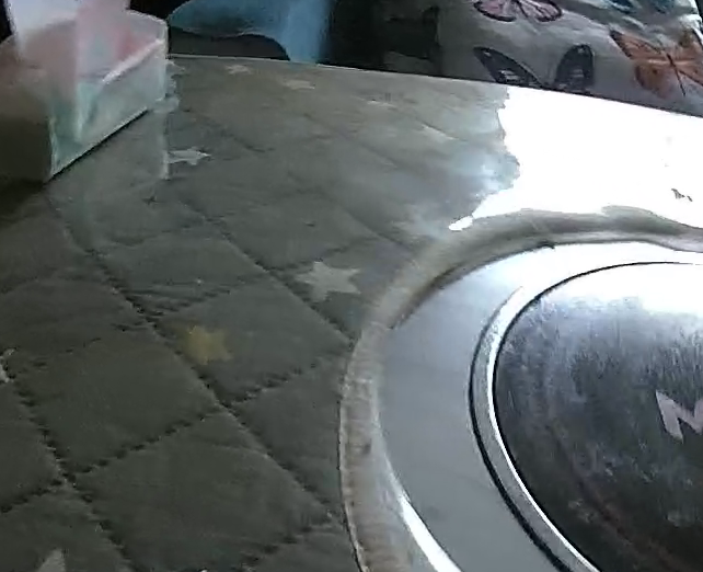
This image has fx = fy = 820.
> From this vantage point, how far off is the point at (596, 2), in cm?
149.0 centimeters
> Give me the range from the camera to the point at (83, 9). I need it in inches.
16.0 inches
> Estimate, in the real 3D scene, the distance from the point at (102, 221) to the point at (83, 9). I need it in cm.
13.4 centimeters
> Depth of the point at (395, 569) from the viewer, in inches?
7.9 inches
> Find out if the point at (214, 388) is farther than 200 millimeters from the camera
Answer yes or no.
Yes
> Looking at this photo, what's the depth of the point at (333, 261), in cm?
33.4 centimeters
